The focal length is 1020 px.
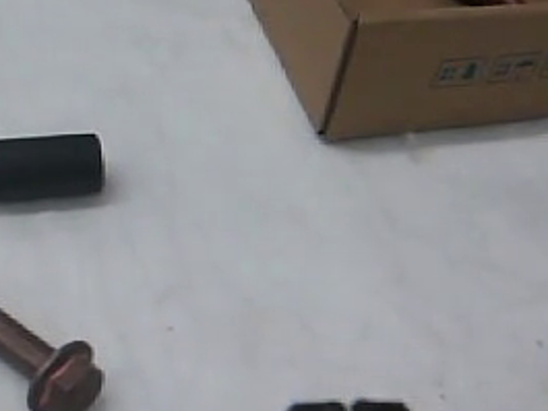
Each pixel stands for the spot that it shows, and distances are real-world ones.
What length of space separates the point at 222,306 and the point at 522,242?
100mm

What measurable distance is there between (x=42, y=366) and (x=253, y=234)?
0.256ft

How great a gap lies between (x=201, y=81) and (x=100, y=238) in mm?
75

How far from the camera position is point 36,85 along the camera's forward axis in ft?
1.052

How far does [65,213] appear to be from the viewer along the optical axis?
28.9 cm

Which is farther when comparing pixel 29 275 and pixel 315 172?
pixel 315 172

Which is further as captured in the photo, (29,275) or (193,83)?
(193,83)

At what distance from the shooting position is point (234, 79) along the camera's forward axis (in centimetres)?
34.0

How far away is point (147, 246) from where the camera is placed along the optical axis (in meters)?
0.287

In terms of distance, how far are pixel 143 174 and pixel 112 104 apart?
31 mm

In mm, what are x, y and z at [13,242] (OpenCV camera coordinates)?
(-70, 10, 279)

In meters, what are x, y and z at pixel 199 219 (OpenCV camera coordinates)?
(-0.021, 0.004, 0.297)

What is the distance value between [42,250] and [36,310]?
0.065 feet

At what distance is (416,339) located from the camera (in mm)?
282

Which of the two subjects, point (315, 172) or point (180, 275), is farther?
point (315, 172)

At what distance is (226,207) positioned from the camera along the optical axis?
0.990ft

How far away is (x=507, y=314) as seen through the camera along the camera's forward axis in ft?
0.964

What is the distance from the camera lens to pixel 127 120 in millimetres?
319

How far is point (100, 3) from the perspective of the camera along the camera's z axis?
0.354 m

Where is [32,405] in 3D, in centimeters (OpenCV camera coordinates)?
(-5.5, 4.5, 23.6)

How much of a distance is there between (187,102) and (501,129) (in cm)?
10.9
